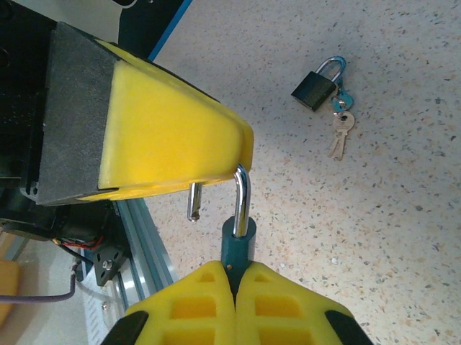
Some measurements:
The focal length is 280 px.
Prompt: Considering only horizontal position, should the padlock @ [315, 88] be moved right or left to be centred in the frame?
A: left
B: right
Response: A

Prompt: If we moved the key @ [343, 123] instead of the camera, which way sideways would it need to go to be horizontally centred in the photo?
A: right
B: left
Response: B

